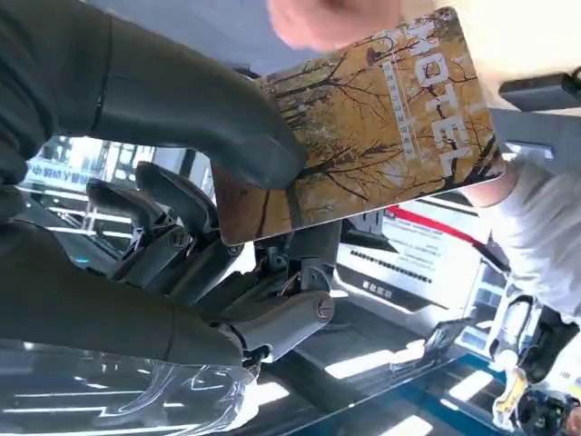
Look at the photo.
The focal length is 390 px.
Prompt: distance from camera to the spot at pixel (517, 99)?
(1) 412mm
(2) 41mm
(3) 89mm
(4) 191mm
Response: 1

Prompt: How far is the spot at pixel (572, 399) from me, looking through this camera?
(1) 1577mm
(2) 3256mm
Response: 1

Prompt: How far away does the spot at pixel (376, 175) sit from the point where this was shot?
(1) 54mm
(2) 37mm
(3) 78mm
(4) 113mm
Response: 4

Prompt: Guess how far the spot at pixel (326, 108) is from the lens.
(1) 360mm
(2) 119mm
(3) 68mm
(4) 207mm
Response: 2

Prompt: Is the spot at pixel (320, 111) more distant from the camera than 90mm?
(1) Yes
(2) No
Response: 1

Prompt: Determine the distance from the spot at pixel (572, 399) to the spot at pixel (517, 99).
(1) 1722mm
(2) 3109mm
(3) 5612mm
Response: 1

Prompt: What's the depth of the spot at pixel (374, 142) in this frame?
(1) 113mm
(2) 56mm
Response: 1

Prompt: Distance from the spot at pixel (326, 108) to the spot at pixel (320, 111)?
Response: 2mm

